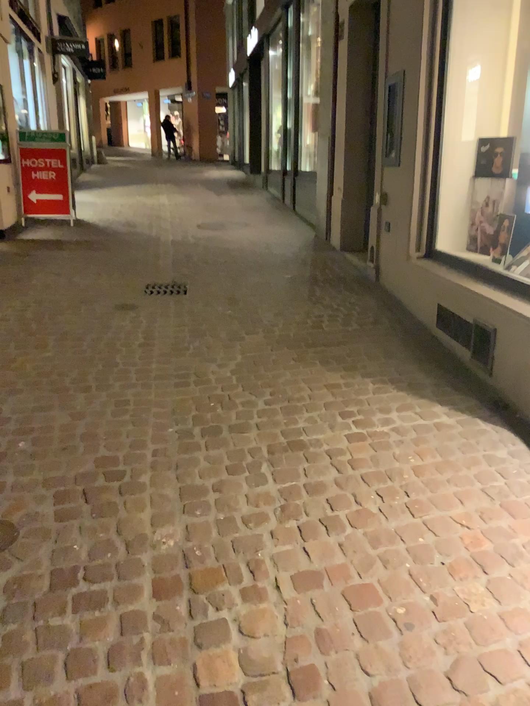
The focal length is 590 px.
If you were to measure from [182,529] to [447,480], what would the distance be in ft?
3.30

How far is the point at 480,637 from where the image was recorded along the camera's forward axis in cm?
157

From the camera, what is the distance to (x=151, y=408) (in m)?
2.86

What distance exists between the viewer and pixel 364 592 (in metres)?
1.73

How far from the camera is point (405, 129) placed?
4.20m

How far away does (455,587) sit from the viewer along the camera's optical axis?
1.74m

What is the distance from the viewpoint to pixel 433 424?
8.68ft

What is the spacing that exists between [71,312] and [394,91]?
2842mm

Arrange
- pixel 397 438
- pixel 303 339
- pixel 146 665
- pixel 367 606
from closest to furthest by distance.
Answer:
pixel 146 665 < pixel 367 606 < pixel 397 438 < pixel 303 339

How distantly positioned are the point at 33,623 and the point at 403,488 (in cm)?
131

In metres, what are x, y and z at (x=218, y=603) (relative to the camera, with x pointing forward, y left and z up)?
(1.71, 0.13, -0.75)

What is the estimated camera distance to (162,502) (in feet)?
7.09

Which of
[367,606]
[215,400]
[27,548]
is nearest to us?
[367,606]

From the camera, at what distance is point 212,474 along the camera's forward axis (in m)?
2.33

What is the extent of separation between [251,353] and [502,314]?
4.64 feet

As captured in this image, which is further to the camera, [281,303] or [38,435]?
[281,303]

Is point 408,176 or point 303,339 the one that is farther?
point 408,176

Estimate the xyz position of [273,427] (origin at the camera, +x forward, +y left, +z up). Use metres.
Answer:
(2.67, -0.04, -0.37)

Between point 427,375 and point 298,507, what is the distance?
1345 millimetres

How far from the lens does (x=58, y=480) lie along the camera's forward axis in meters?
2.28

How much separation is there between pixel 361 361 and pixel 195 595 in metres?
1.90

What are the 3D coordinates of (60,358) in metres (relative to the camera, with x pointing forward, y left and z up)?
(3.42, 1.18, -0.08)
